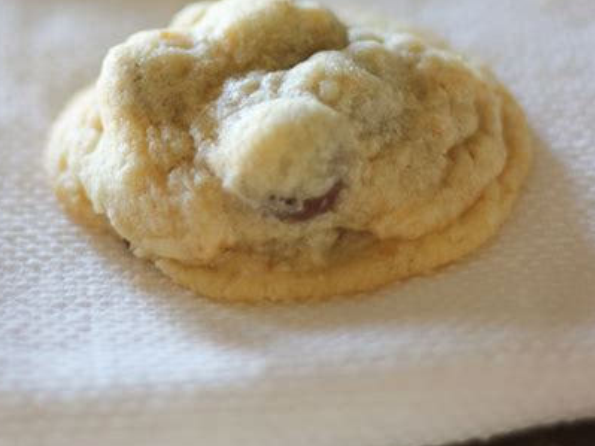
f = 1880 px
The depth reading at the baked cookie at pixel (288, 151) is 22.4 centimeters.
